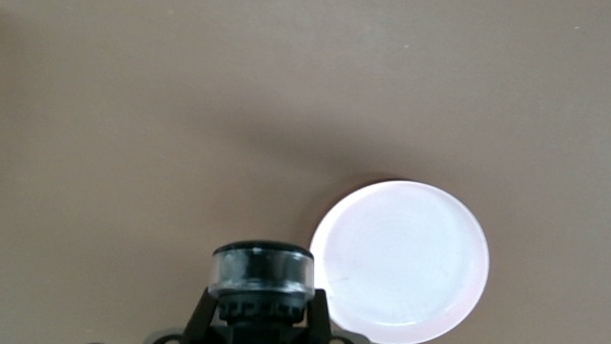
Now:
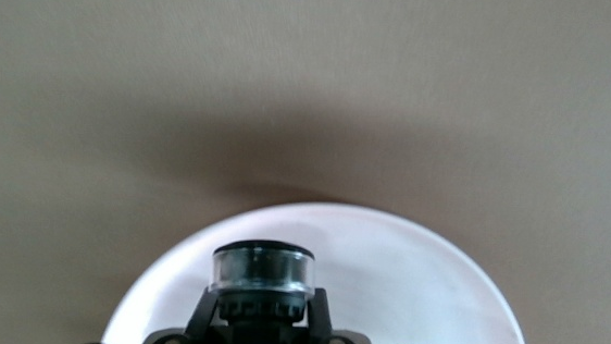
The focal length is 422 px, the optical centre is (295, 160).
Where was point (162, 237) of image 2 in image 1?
[339, 191]
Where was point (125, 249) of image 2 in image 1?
[323, 194]
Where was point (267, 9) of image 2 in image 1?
[392, 103]
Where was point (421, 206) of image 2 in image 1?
[448, 185]
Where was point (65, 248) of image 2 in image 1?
[299, 192]
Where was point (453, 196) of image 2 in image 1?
[462, 182]
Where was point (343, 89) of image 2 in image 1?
[419, 136]
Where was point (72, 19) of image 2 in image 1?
[316, 103]
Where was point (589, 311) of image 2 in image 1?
[521, 238]
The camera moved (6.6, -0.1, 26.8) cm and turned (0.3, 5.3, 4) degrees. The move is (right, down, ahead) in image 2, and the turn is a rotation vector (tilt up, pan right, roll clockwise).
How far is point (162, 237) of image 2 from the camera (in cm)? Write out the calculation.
Match in image 1: (339, 191)
Lens distortion: small
With the camera's turn undone = (339, 191) rotated by (-0.3, -5.3, -4) degrees = (302, 191)
Parallax in x = 302 - 162 = 140 px
Pixels from centre = 302 - 295 = 7 px
Depth = (focal length * move right - pixels from centre * move ahead) / parallax = (422 * 6.6 - 7 * 26.8) / 140 = (2785.2 - 187.6) / 140 = 2597.6 / 140 = 18.6 cm
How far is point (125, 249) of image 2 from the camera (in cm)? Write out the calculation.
Match in image 1: (323, 194)
Lens distortion: small
With the camera's turn undone = (323, 194) rotated by (-0.3, -5.3, -4) degrees = (286, 195)
Parallax in x = 286 - 125 = 161 px
Pixels from centre = 286 - 295 = -9 px
Depth = (focal length * move right - pixels from centre * move ahead) / parallax = (422 * 6.6 - (-9) * 26.8) / 161 = (2785.2 - (-241.2)) / 161 = 3026.4 / 161 = 18.8 cm
